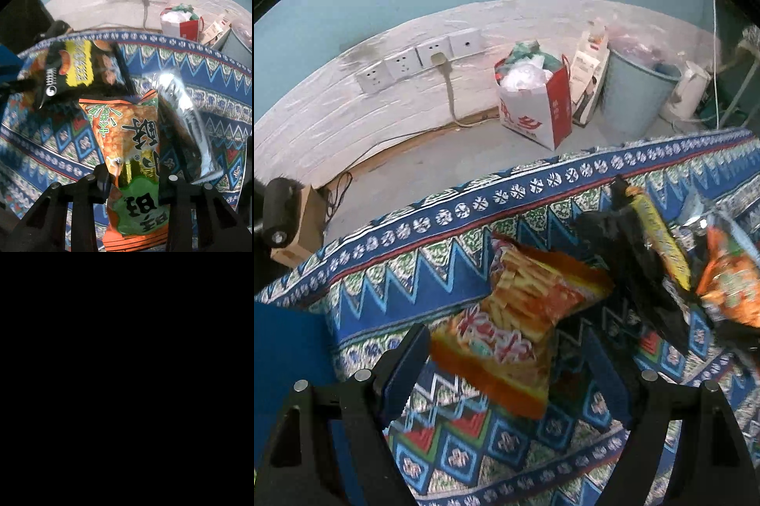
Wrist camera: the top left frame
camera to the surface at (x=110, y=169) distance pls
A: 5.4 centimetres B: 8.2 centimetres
B
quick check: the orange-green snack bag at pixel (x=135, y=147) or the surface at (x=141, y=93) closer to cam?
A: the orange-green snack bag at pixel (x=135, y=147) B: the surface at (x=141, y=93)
A
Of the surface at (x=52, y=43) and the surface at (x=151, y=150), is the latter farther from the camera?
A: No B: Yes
A
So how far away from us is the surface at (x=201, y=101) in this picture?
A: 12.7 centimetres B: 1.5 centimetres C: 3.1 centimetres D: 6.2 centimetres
A
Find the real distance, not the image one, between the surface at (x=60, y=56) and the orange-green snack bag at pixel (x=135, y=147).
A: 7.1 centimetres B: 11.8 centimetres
B
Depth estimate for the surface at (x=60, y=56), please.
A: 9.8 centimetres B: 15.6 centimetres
A
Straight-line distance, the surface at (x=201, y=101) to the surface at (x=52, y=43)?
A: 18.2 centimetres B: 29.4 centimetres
B
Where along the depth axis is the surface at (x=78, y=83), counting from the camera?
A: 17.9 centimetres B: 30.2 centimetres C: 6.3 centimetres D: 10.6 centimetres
D
